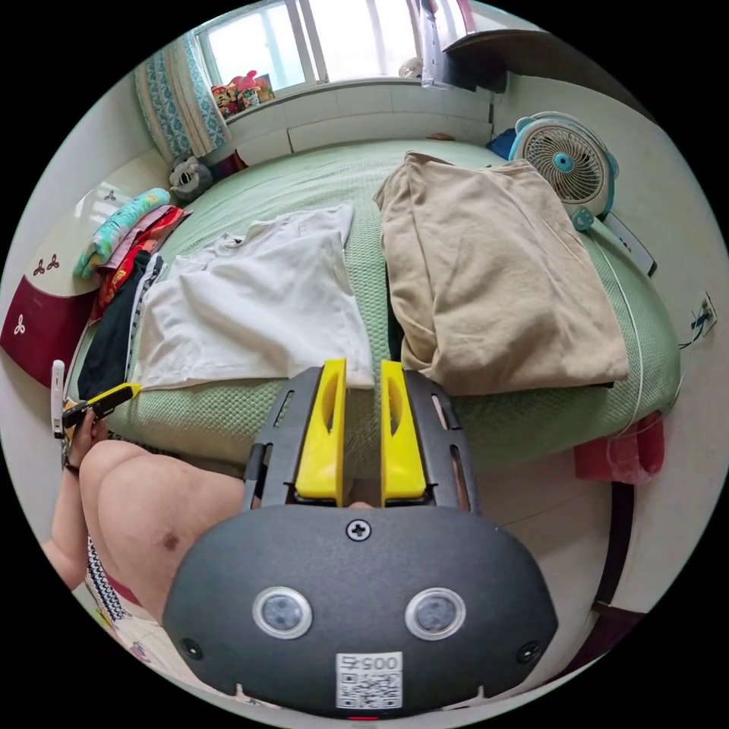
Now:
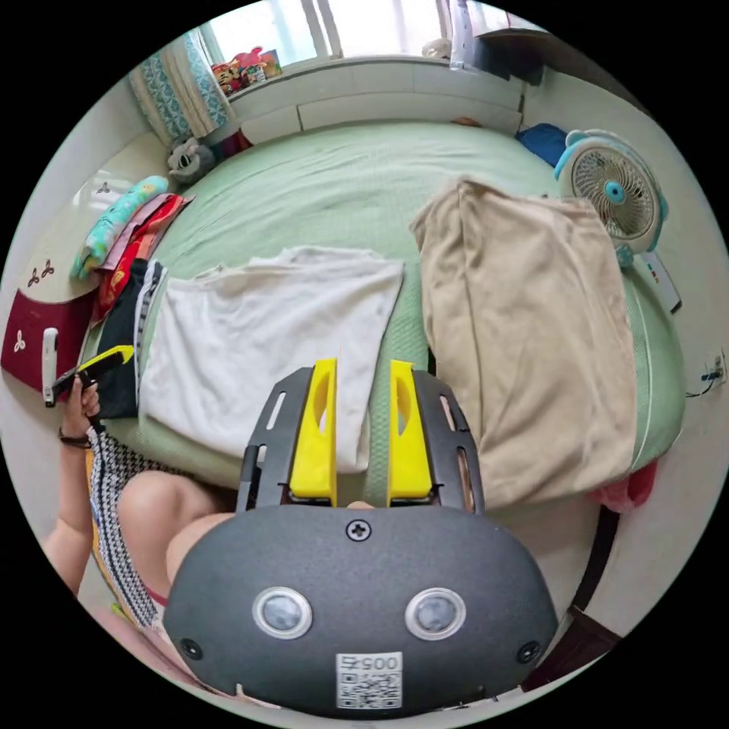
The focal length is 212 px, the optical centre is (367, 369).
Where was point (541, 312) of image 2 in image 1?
[476, 218]
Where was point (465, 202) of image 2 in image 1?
[410, 166]
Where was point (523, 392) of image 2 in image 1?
[468, 265]
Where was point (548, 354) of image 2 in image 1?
[487, 240]
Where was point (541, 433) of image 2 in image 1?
[499, 297]
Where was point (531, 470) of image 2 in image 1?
[497, 328]
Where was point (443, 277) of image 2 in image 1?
[394, 215]
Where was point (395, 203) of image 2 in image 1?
[367, 195]
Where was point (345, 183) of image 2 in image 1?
[327, 186]
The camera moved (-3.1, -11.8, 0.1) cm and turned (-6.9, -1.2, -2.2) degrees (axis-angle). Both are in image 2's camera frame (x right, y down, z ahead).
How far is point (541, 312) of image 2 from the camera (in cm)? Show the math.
In image 1: (476, 218)
Lens distortion: too large to triangulate
Depth by eye ≈ 14.4 cm
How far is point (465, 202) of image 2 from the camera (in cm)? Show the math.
In image 1: (410, 166)
Lens distortion: too large to triangulate
Depth by eye ≈ 17.0 cm
